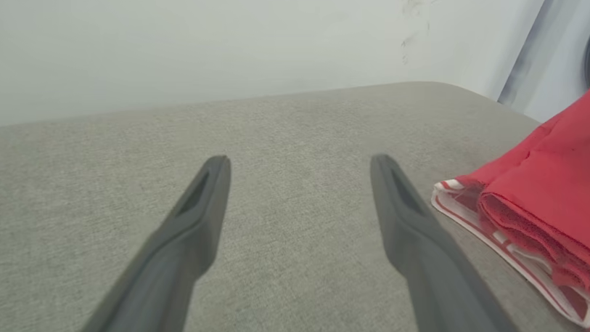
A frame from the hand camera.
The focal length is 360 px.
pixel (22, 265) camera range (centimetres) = 19.8
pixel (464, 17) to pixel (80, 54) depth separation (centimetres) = 34.2
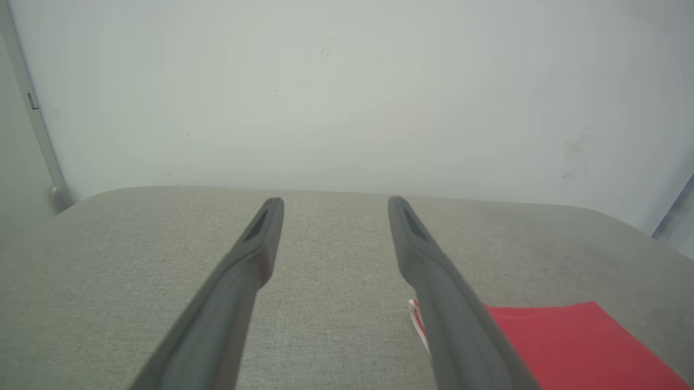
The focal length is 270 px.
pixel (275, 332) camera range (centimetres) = 23.2
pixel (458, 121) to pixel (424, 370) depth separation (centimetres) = 45.9
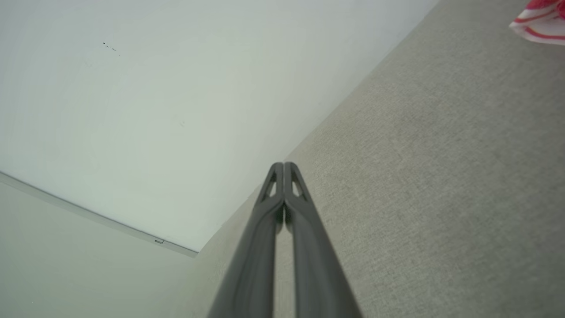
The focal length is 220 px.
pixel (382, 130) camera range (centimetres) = 25.7
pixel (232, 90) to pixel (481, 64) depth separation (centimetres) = 40.2
